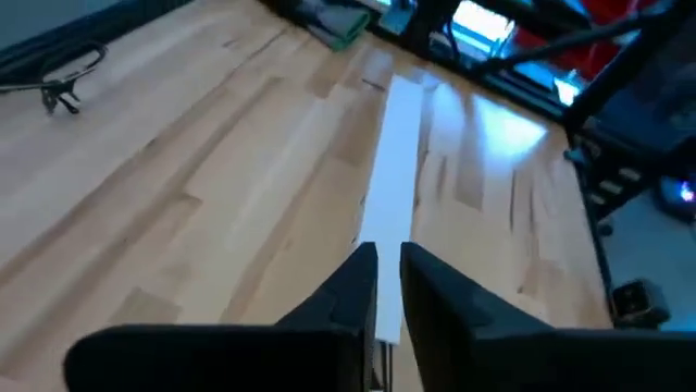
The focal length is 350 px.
Relative to the camera, pixel (x=658, y=20) sits at a depth of 23 inches.
Between pixel (x=129, y=35) and pixel (x=571, y=193), the one that lies farther from the camera is pixel (x=571, y=193).
A straight line from pixel (x=198, y=150) to pixel (x=129, y=35) would be 9 inches long.
Judging by eye, pixel (x=330, y=299) is 3 inches from the camera.
Relative to the camera, pixel (x=198, y=150) sits at a depth of 16 inches.
The estimated distance from pixel (x=330, y=299) to pixel (x=28, y=182) is 15 inches.
Of pixel (x=530, y=267) and pixel (x=28, y=182), the lower depth value goes to pixel (x=28, y=182).
The 3D distance between pixel (x=530, y=267) and pixel (x=571, y=193) comes to 9 inches.
